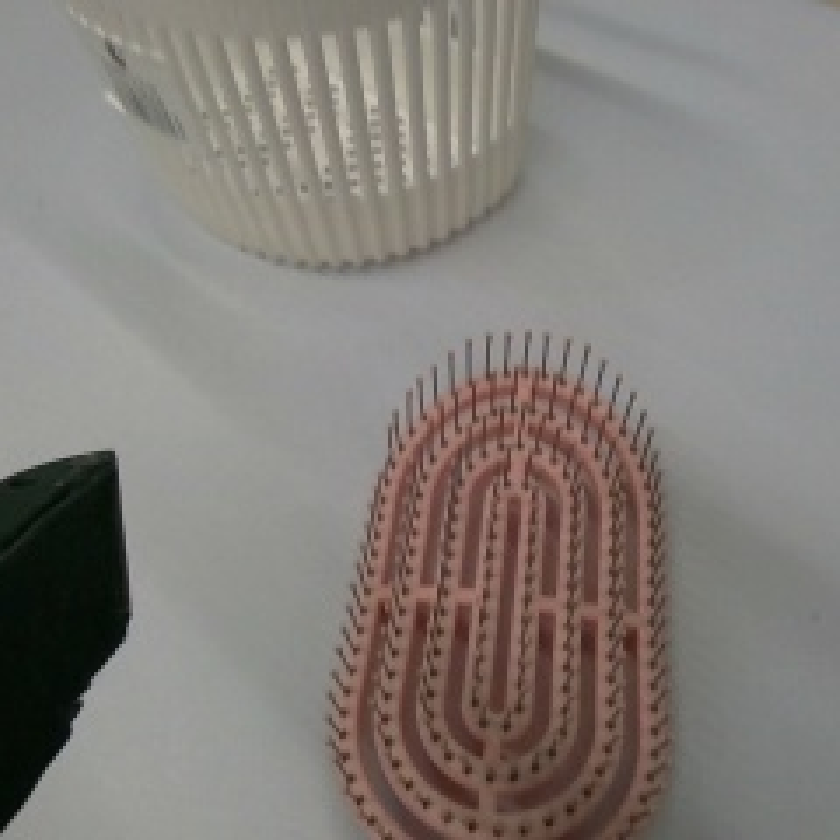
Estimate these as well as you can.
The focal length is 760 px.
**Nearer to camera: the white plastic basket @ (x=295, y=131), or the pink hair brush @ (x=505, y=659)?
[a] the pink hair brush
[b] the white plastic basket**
[a]

